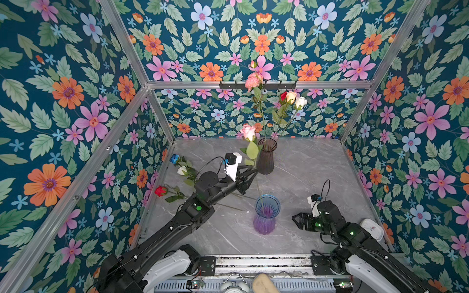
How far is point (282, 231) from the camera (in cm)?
84.8
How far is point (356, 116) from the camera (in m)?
1.090
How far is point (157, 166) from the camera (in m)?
1.101
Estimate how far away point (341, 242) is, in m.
0.570
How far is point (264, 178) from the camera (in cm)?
102.5
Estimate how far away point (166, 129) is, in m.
1.161
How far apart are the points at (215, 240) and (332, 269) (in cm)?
51.1
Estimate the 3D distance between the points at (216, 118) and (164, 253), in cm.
82.9
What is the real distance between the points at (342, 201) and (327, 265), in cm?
33.4
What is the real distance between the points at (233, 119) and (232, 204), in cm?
52.9
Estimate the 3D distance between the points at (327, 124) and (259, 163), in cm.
55.4
